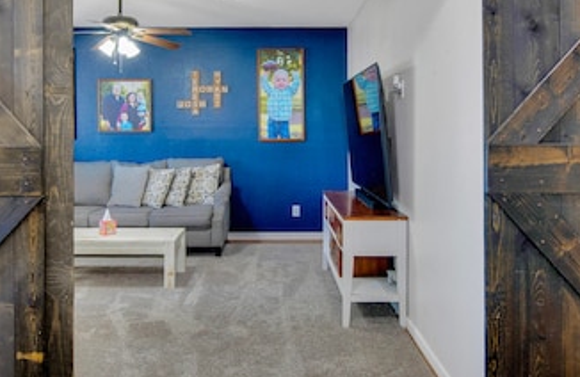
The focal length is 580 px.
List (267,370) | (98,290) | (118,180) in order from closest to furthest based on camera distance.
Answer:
(267,370), (98,290), (118,180)

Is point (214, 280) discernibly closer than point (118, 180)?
Yes

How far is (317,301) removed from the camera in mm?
4436

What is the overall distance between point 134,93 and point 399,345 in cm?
458

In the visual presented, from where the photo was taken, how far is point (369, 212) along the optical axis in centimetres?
404

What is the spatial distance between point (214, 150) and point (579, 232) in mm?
5180

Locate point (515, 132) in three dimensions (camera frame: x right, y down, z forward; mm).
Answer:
(804, -202, 2036)

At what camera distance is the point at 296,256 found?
5.99m

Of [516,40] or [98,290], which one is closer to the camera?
[516,40]

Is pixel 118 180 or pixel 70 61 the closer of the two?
pixel 70 61

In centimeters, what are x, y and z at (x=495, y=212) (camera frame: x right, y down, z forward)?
(74, 8, 207)

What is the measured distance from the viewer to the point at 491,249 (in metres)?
2.09

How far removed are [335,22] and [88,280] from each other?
146 inches

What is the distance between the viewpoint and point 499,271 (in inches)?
82.4

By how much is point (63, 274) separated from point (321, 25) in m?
5.09

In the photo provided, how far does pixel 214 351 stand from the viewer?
3.46 m

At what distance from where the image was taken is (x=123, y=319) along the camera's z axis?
13.3 ft

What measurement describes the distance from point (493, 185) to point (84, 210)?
16.0 feet

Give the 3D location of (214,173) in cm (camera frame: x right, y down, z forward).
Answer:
(-82, -18, 643)

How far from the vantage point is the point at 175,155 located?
6887 millimetres

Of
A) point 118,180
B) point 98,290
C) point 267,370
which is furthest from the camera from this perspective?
point 118,180

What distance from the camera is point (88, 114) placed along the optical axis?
6.84 m

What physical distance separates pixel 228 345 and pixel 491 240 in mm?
1960
